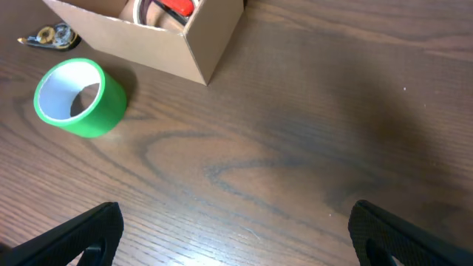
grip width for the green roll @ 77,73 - 9.8 cm
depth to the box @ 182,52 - 25.6 cm
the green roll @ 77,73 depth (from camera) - 30.8 cm
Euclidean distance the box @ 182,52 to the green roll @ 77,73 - 15.7 cm
